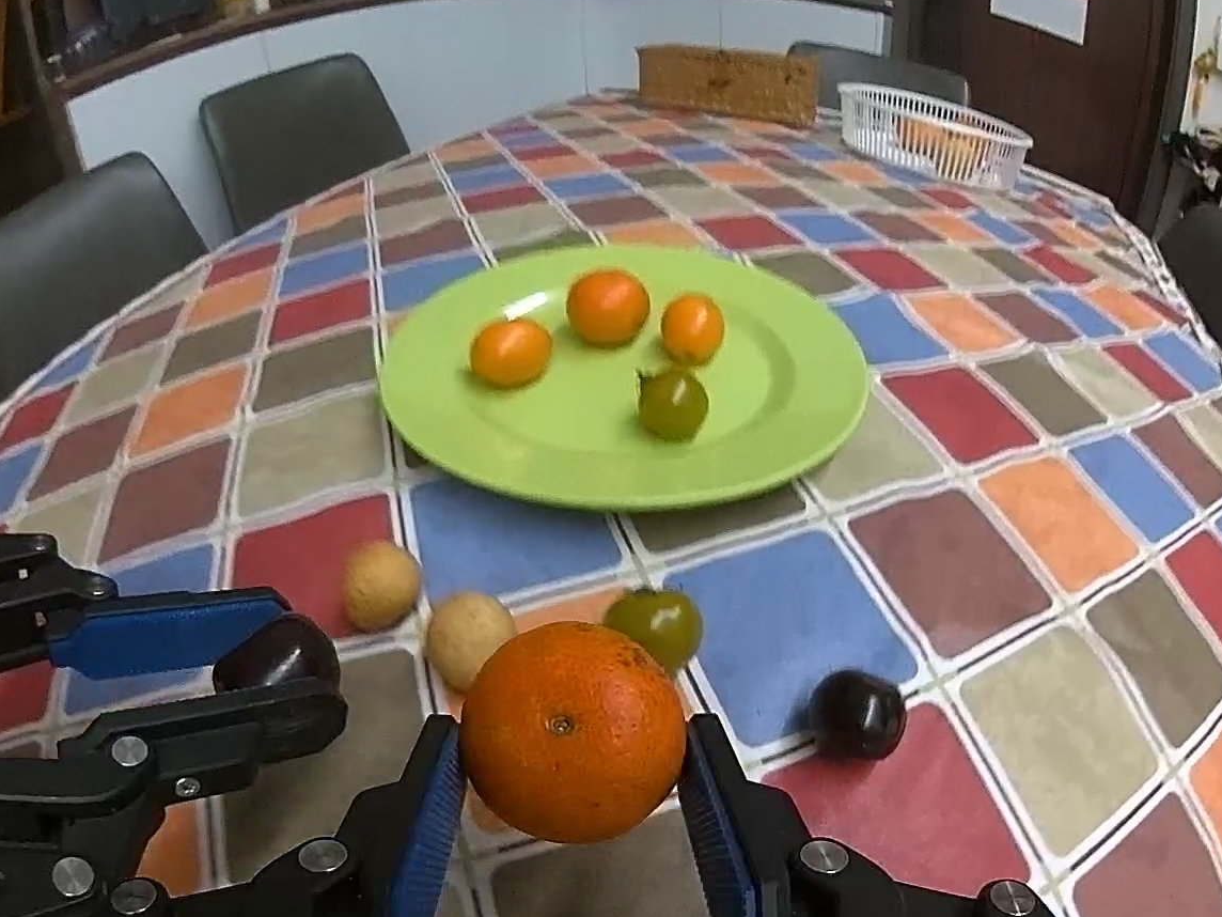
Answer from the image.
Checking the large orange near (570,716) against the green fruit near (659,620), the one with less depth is the large orange.
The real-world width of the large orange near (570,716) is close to 37 mm.
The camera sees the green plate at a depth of 277 mm.
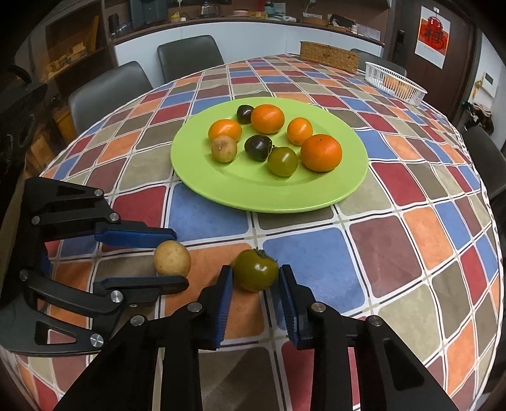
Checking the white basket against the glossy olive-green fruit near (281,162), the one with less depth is the glossy olive-green fruit.
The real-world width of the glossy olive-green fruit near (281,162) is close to 27 mm.
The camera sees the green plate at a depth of 164 mm.
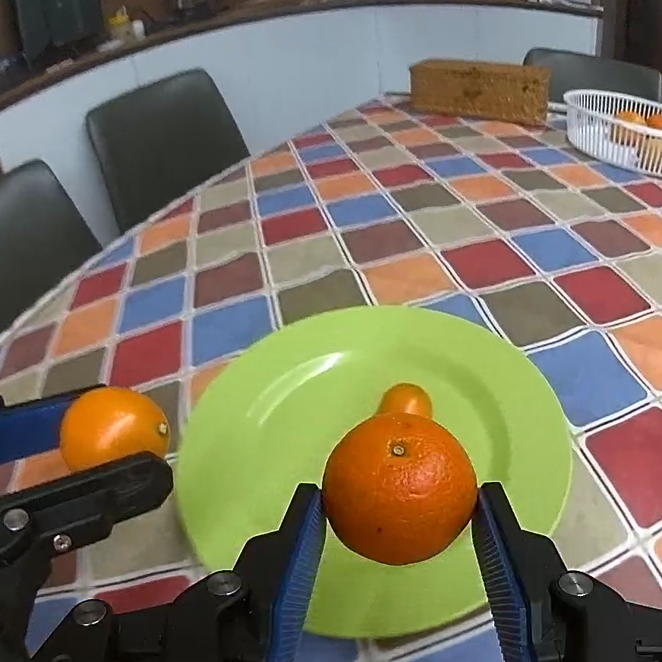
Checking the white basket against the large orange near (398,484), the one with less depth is the large orange.
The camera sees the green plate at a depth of 278 mm.
